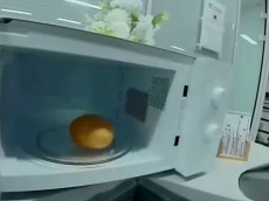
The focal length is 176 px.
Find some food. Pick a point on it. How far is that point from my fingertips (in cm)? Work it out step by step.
Where the fingertips would meet: pixel (146, 176), depth ≈ 11.0 cm
Food: pixel (92, 133), depth ≈ 30.5 cm
Ahead = object depth - fingertip depth = 30.5 - 11.0 = 19.5 cm
Right of the fingertips ≈ -8.2 cm
Down from the fingertips ≈ 1.6 cm
Total distance = √(ahead² + right² + down²) = √(19.5² + (-8.2)² + 1.6²) = 21.2 cm
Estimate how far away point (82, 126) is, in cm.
31.4
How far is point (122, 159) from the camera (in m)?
0.32
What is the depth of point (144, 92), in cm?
40.8
